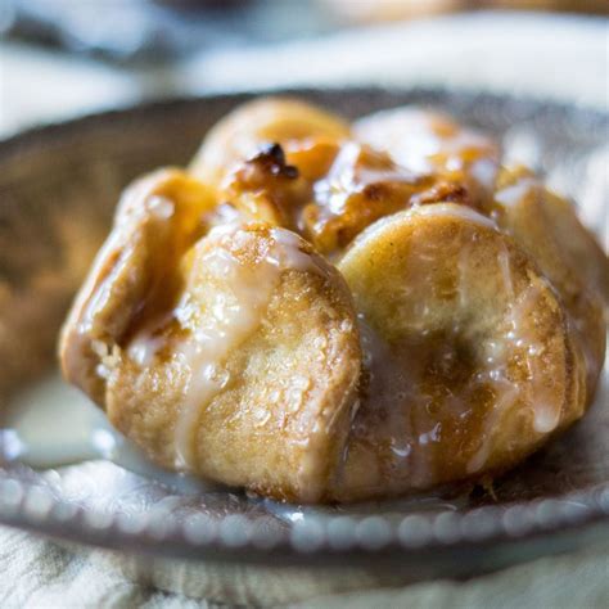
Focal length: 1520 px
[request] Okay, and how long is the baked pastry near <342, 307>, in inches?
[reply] 4.1 in
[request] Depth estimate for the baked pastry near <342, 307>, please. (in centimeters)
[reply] 28.8 cm
